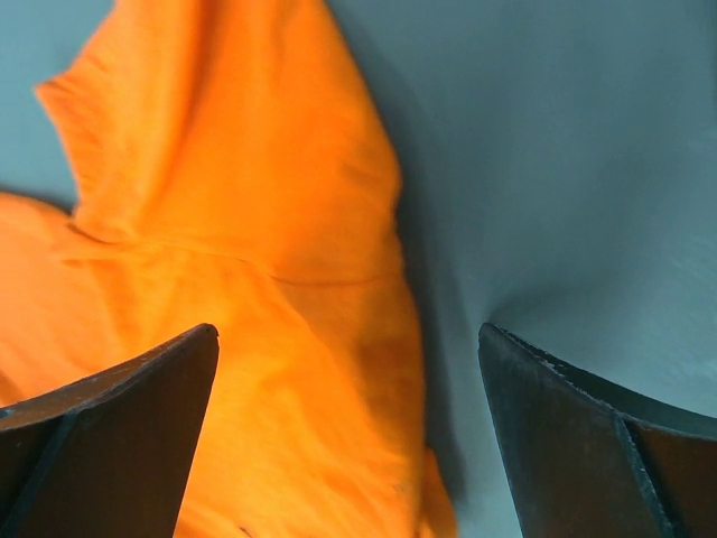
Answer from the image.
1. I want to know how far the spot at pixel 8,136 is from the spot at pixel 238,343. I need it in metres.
Around 0.171 m.
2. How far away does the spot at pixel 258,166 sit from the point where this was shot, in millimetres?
Around 162 mm.
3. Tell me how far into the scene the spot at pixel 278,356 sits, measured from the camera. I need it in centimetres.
Around 19.1 cm.
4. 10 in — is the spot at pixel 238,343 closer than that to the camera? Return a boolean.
True
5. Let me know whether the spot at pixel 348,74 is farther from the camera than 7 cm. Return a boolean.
True
